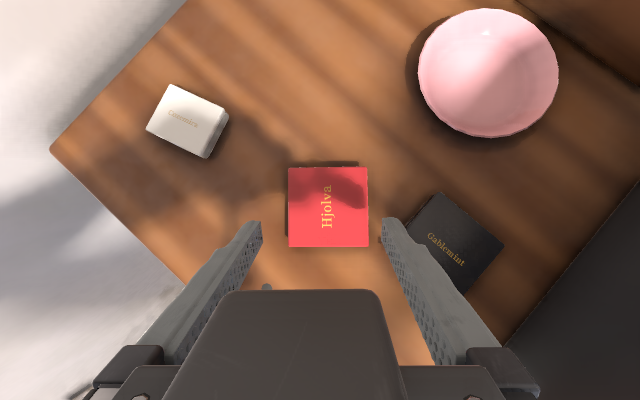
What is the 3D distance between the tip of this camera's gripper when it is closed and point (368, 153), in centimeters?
10.3

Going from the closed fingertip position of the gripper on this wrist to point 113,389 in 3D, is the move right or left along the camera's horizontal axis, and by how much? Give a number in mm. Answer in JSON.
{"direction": "left", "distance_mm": 52}

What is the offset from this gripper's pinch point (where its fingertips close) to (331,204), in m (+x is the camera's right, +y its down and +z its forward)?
(0.009, -0.017, 0.045)

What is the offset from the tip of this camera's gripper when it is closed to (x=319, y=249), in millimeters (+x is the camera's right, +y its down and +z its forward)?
(-1, 25, 60)

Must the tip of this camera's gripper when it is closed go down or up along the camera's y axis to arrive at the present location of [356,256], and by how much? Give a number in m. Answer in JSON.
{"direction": "down", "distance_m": 0.031}

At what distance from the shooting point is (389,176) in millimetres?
231

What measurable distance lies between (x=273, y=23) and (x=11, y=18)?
206 millimetres

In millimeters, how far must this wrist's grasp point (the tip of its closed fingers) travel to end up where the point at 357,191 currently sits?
62

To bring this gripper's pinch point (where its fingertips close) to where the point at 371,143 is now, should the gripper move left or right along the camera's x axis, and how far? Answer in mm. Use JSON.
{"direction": "right", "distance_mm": 48}

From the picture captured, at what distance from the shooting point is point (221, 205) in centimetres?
23.6

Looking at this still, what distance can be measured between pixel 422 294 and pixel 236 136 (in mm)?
215

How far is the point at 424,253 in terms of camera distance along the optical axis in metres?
0.118

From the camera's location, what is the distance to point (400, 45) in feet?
0.793

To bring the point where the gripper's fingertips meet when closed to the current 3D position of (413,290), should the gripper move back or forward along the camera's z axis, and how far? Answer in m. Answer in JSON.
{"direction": "back", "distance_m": 0.064}

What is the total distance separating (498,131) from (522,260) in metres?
0.117

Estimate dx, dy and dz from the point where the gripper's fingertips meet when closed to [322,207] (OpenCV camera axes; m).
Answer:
(0.001, -0.014, 0.045)

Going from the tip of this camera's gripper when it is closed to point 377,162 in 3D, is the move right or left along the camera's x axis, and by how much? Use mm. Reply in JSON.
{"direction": "right", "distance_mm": 54}

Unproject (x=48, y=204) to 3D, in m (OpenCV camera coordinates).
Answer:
(-0.353, 0.006, 0.319)

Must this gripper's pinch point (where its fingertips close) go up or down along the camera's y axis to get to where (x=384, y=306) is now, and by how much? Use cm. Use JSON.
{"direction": "down", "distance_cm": 7.5}

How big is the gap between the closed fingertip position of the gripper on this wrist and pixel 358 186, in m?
0.065
